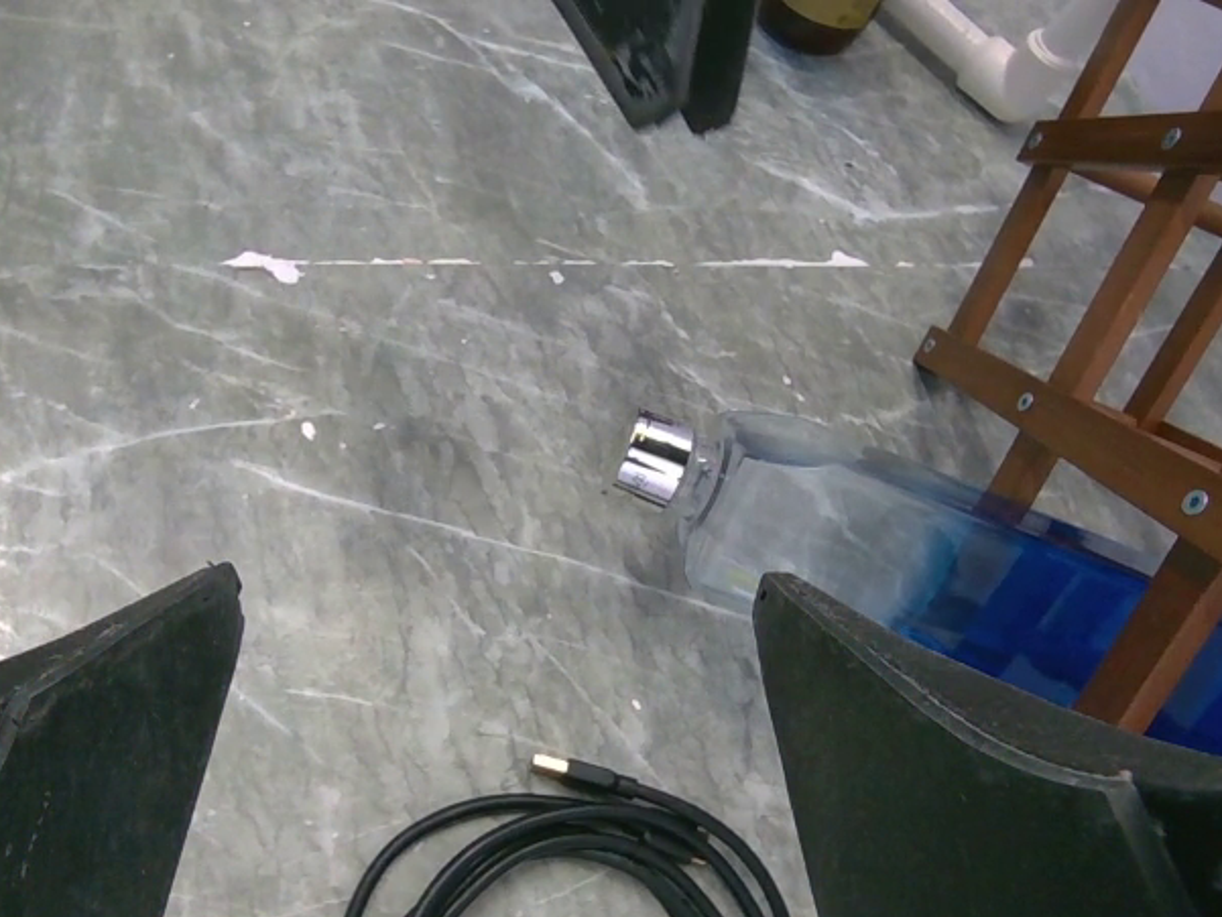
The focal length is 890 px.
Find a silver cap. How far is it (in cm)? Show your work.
Position in the image: (663, 442)
Endpoints: (642, 497), (670, 419)
Size in the image = sqrt((670 - 642)^2 + (497 - 419)^2) = 83 px
True size: about 2.8 cm
Depth = focal length * true size / size in the image = 890 * 2.8 / 83 = 30.0 cm
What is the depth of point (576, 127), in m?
0.466
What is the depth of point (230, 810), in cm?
30.0
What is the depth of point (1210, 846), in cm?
5.0
